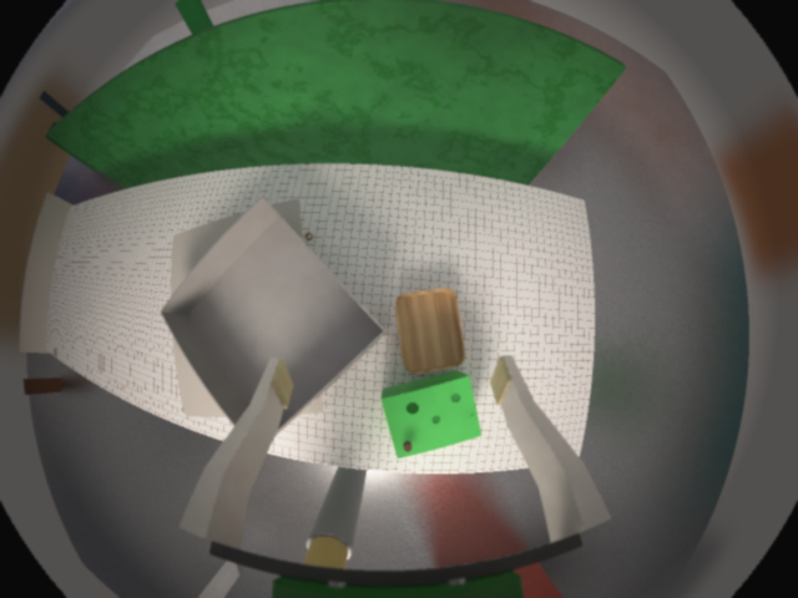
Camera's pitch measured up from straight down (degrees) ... 8°
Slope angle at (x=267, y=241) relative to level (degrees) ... 0°
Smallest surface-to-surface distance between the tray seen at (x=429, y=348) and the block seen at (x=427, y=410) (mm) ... 8 mm
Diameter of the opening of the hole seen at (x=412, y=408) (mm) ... 17 mm
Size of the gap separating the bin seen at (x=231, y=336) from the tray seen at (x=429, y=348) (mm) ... 16 mm
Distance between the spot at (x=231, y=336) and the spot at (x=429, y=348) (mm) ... 345 mm
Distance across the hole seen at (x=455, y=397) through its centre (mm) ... 14 mm
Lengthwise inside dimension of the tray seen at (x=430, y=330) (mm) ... 118 mm
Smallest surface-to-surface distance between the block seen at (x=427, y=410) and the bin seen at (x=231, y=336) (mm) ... 60 mm
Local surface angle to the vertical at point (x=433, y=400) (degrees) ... 90°
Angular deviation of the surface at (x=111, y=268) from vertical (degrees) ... 90°
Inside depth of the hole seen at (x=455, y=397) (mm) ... 5 mm
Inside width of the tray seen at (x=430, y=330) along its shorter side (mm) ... 91 mm
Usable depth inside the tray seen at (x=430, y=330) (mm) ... 24 mm
